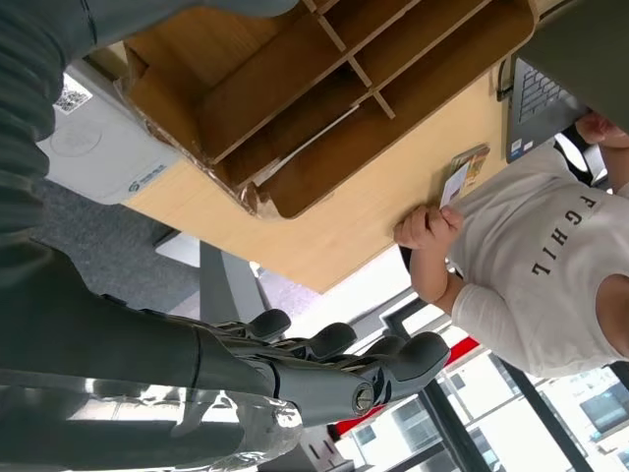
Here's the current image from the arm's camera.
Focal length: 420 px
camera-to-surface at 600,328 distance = 70.2cm
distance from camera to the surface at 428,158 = 56.3cm
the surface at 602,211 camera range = 76.4cm
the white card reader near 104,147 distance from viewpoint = 30.9cm
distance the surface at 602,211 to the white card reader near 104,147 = 82.7cm
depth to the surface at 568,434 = 293.9cm
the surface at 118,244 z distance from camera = 155.3cm
